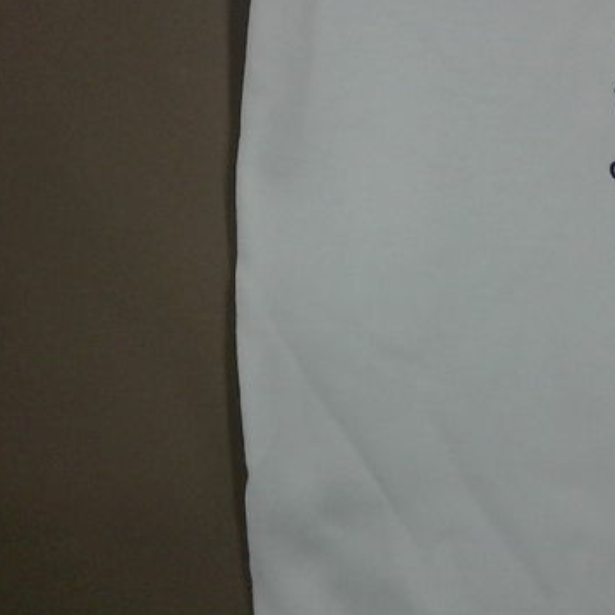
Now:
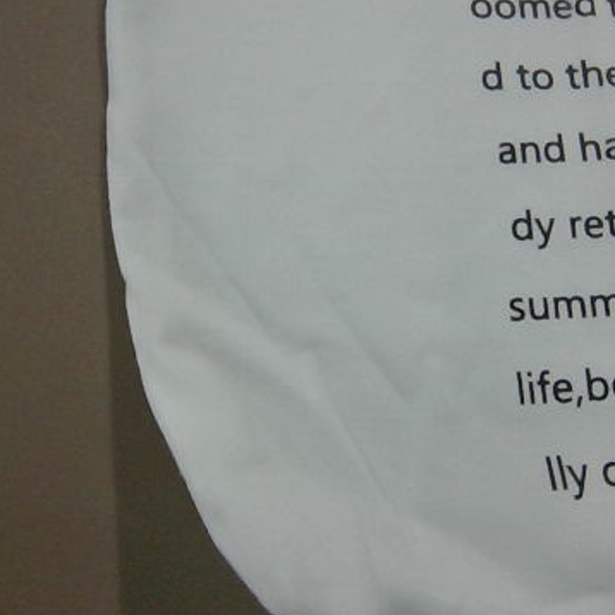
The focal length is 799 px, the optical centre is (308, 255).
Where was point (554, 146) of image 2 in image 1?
out of view
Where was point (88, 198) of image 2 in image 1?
[220, 367]
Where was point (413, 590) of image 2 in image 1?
out of view
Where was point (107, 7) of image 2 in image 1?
[242, 162]
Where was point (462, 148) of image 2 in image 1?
[605, 320]
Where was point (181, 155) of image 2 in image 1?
[317, 323]
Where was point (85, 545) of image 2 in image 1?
out of view
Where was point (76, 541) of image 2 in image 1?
out of view
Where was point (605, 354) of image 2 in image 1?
out of view
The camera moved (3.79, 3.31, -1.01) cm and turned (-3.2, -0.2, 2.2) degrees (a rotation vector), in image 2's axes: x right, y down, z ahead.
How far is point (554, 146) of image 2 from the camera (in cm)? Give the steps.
Match in image 1: out of view, so can't triangulate
Estimated depth ≈ 23.3 cm
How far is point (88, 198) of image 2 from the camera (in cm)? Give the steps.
Match in image 1: (220, 367)
Lens distortion: small
Without the rotation = (220, 367) rotated by (3.2, 0.2, -2.2) degrees = (227, 325)
Parallax in x = 227 - 88 = 139 px
Pixels from centre = 227 - 308 = -81 px
Depth = (focal length * move right - pixels from centre * move ahead) / parallax = (799 * 3.79 - (-81) * (-1.01)) / 139 = (3028.21 - 81.81) / 139 = 2946.4 / 139 = 21.2 cm
